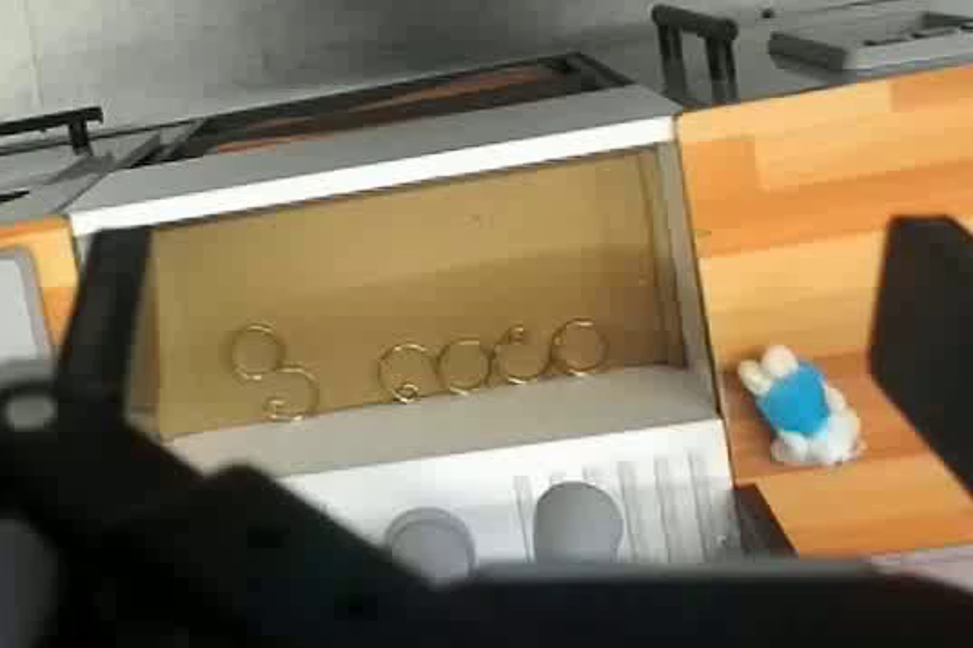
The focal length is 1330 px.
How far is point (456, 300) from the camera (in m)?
0.816
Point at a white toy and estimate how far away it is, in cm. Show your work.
Location: (817, 423)
Opposite edges: (776, 345), (827, 464)
Apparent span = √((827 - 776)² + (464 - 345)²) = 129 px
Actual span ≈ 6.5 cm
Depth = focal length × actual span / apparent span = 1330 × 6.5 / 129 = 67.0 cm
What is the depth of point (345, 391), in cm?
83.0
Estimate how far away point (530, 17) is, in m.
1.277
